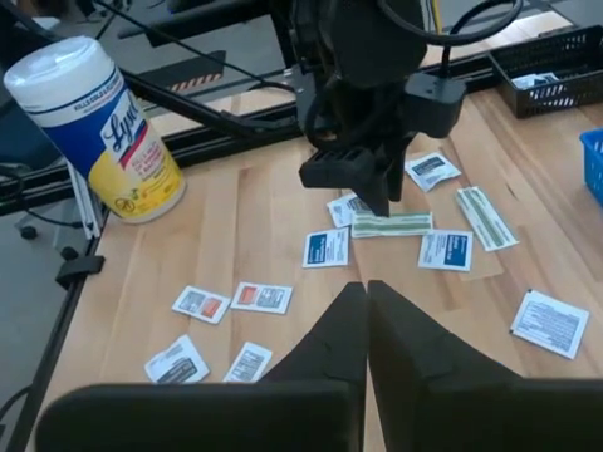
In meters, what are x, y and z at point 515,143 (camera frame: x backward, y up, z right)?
(-0.481, 0.101, 0.263)

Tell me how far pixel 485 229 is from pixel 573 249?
0.082 m

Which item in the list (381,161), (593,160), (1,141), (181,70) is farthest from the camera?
(181,70)

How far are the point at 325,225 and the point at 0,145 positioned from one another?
1682 mm

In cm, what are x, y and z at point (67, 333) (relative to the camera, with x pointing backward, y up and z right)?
(-46.6, -12.0, -25.9)

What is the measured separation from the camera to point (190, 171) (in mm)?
621

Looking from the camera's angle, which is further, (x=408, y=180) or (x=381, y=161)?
(x=408, y=180)

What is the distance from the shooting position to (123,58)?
3.425 meters

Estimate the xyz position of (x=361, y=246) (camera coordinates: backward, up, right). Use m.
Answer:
(-0.438, -0.022, 0.065)

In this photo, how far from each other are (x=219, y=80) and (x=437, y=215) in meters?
2.671

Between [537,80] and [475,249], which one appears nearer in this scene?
[475,249]

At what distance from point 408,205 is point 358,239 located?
73 mm

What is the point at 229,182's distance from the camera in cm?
57.7

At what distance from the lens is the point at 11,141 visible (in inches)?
63.98

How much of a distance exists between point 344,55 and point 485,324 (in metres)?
0.251

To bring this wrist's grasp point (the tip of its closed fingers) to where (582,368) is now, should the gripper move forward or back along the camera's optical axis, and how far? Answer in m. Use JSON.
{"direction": "forward", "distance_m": 0.190}

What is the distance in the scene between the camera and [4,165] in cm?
152.1

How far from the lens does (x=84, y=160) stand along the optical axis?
18.92 inches

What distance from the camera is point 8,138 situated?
1652mm

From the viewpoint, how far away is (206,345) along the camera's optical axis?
0.406 meters

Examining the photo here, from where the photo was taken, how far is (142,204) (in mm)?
538

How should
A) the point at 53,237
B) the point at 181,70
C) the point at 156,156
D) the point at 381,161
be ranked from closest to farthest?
the point at 381,161
the point at 156,156
the point at 53,237
the point at 181,70

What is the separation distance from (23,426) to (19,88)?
13.05 inches

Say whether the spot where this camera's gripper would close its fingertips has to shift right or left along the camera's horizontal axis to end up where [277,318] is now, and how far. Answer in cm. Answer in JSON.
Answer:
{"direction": "left", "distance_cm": 4.1}

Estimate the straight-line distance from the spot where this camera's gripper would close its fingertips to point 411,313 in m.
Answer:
0.027

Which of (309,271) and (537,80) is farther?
(537,80)

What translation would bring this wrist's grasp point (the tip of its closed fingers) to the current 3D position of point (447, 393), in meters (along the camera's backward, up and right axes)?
(0.056, -0.003, 0.002)
